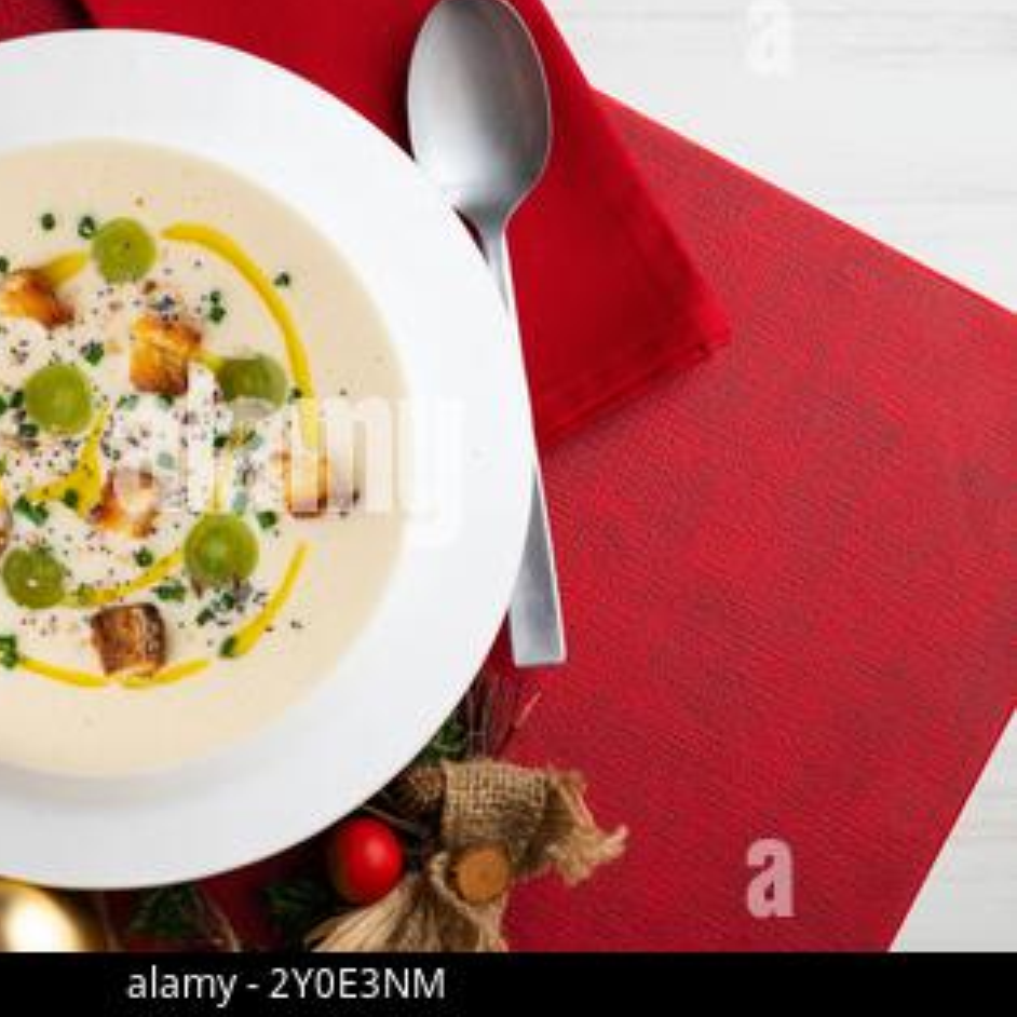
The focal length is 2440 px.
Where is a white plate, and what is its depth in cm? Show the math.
Pixel: (364, 675)
Edge pixels: (46, 882), (176, 40)
Apparent size = sqrt((176 - 46)^2 + (882 - 40)^2) = 852 px
True size: about 24.8 cm
Depth = focal length * true size / apparent size = 2440 * 24.8 / 852 = 71.0 cm
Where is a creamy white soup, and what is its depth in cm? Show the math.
Pixel: (89, 455)
Edge pixels: (82, 144), (95, 772)
Apparent size = sqrt((95 - 82)^2 + (772 - 144)^2) = 628 px
True size: about 18.2 cm
Depth = focal length * true size / apparent size = 2440 * 18.2 / 628 = 70.7 cm
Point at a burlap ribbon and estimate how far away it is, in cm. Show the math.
Pixel: (464, 830)
Edge pixels: (319, 950), (581, 782)
Apparent size = sqrt((581 - 319)^2 + (950 - 782)^2) = 311 px
True size: about 9.2 cm
Depth = focal length * true size / apparent size = 2440 * 9.2 / 311 = 72.2 cm
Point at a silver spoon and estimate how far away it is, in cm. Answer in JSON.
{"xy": [487, 192], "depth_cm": 75.1}
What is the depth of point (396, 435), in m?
0.705
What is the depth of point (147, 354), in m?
0.709
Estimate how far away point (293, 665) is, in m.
0.705
